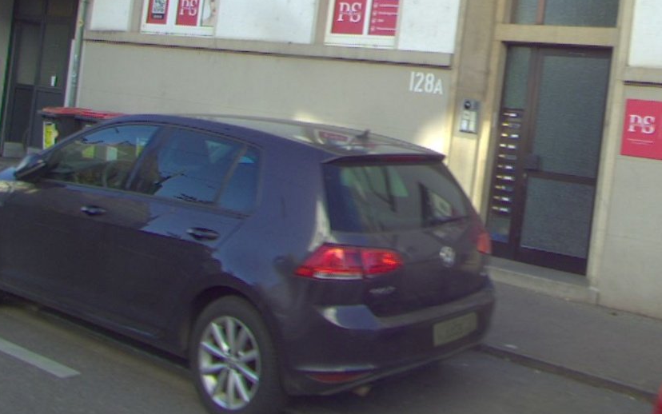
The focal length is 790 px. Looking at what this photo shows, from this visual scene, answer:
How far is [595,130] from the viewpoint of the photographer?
25.0 ft

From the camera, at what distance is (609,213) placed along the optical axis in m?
6.99

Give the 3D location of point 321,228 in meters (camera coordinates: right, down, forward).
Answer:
(-0.03, 0.10, 3.90)

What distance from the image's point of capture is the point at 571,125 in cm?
781

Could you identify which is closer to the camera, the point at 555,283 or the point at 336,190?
the point at 336,190

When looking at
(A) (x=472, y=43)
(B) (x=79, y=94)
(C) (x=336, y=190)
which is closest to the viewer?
(C) (x=336, y=190)

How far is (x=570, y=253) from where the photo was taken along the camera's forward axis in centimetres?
776

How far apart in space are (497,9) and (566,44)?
35.8 inches

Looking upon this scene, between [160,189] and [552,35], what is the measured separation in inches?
188

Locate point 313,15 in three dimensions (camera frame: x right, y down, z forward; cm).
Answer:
(-19, -219, 941)

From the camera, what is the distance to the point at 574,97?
25.5 feet

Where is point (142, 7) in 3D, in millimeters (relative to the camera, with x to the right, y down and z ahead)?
(-2648, -2770, 11775)

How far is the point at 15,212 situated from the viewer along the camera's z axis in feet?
17.5

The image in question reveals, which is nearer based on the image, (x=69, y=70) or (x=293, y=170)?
(x=293, y=170)

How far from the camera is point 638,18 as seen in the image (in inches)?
268

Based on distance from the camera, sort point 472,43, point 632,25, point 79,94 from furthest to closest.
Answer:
point 79,94, point 472,43, point 632,25

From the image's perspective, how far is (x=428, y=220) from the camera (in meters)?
4.32

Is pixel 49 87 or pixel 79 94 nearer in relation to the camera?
pixel 79 94

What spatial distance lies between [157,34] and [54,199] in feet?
22.4

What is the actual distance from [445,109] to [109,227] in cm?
436

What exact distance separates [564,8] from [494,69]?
0.97 m

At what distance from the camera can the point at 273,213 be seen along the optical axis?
4.12 m

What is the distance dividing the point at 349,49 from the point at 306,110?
2.84ft
